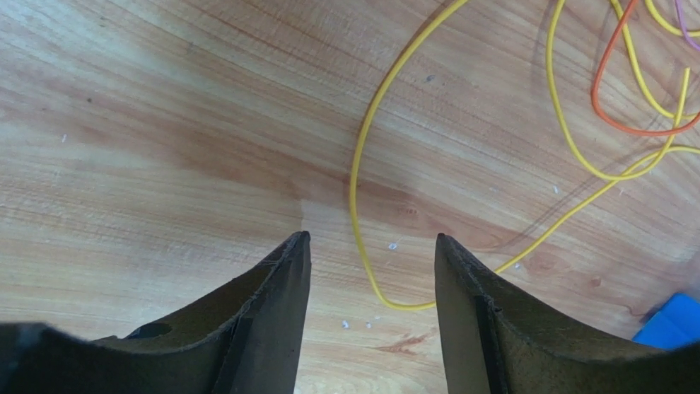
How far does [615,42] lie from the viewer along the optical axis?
16.0cm

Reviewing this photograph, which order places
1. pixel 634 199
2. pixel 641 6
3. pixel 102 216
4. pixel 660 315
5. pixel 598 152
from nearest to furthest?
pixel 102 216, pixel 641 6, pixel 598 152, pixel 634 199, pixel 660 315

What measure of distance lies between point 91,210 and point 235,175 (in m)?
0.04

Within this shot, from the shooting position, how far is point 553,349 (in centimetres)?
6.0

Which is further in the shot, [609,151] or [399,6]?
[609,151]

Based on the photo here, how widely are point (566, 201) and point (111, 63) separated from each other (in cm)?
17.7

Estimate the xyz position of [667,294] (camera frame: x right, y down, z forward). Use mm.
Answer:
(197, 61, 273)

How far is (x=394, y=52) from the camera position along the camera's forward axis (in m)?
0.13

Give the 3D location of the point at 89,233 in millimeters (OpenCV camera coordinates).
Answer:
(-73, 10, 133)

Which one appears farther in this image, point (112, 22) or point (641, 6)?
point (641, 6)

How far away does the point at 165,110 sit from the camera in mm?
122

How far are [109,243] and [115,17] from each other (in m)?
0.06

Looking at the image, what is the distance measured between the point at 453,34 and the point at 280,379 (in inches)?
4.22

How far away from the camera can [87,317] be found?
147mm

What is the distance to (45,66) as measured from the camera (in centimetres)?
10.9

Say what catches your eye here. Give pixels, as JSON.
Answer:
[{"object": "yellow cable", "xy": [353, 195]}, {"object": "orange cable", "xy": [595, 97]}]

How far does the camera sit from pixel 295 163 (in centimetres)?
14.3

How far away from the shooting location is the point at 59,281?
0.14m
